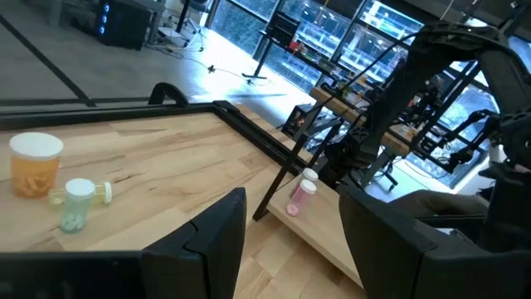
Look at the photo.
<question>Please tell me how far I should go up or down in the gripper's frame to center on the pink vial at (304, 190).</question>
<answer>down by 14.6 cm</answer>
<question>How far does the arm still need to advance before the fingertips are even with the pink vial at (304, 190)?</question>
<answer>about 28.0 cm</answer>
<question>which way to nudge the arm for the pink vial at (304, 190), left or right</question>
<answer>right</answer>
